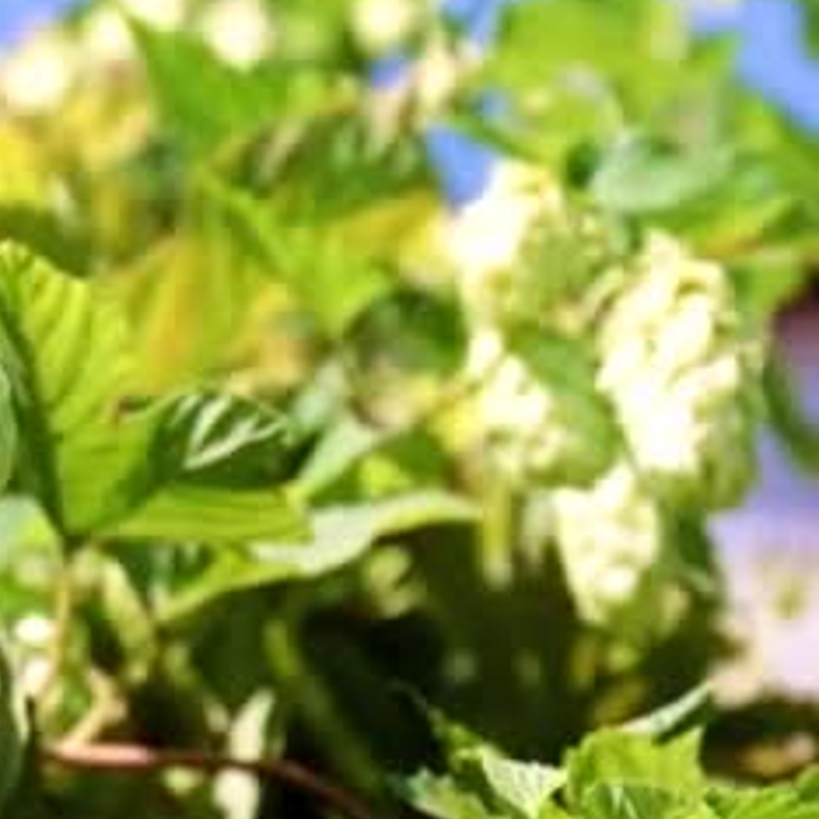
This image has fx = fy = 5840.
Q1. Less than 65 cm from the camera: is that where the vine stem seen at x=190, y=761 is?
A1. no

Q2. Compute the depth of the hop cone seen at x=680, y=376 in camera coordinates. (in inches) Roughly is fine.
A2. 33 in

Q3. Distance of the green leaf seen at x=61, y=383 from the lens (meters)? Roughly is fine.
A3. 0.80 m

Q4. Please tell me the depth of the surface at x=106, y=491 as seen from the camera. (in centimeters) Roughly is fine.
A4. 82 cm

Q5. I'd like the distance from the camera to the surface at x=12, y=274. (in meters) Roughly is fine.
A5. 0.79 m

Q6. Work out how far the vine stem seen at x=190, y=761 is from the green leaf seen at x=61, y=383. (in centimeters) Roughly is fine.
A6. 6 cm

